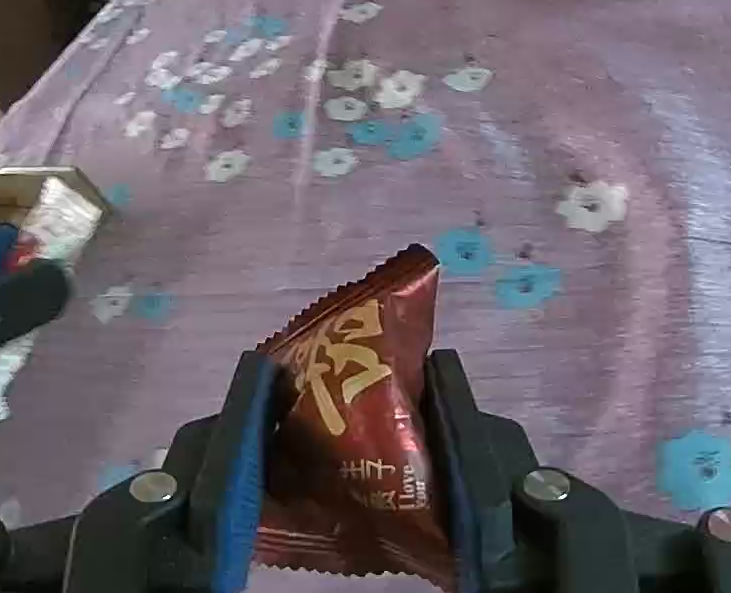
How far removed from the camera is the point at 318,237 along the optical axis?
25.8 centimetres

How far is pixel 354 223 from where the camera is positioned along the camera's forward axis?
0.253 m

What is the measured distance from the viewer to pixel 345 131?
28.7cm

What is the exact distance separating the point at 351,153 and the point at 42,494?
0.215 m

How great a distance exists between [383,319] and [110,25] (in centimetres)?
57.7

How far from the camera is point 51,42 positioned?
51.13 inches

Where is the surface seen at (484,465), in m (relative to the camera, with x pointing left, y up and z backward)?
(-0.017, -0.024, -0.084)

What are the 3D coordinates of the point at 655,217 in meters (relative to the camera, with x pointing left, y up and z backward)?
(-0.099, 0.024, -0.192)

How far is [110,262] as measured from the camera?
31.6cm

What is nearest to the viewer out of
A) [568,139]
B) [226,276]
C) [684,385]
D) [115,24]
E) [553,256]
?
[684,385]

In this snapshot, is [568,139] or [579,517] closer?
[579,517]

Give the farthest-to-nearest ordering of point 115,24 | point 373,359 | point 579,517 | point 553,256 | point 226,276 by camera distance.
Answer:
point 115,24
point 226,276
point 553,256
point 373,359
point 579,517

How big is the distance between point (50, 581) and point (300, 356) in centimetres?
6.1

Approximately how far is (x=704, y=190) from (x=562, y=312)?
6.7 cm

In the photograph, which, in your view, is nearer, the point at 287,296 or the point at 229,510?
the point at 229,510

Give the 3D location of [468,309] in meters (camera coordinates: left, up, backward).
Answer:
(-0.035, -0.005, -0.210)

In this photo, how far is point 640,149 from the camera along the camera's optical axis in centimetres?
20.7

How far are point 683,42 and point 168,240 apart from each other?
0.265m

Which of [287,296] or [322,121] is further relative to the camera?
[322,121]

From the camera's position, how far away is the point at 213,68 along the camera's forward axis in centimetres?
38.7

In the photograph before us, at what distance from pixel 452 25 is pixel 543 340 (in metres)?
0.192

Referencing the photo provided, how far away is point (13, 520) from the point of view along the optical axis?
9.46 inches

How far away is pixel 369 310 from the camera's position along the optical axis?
0.116 meters
